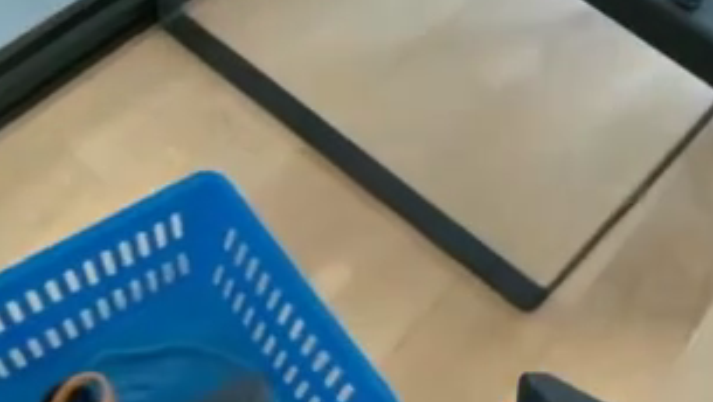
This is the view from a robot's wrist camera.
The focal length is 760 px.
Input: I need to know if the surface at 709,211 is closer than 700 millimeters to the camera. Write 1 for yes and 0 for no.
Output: 1
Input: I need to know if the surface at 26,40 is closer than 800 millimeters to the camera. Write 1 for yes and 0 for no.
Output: 1
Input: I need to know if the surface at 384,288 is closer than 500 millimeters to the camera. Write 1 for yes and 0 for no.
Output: 1
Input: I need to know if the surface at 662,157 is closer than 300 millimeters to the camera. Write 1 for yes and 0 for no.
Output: 0
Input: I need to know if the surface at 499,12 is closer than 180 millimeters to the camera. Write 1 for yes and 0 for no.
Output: 0
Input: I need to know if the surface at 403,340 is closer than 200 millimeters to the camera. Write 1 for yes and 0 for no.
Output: 0
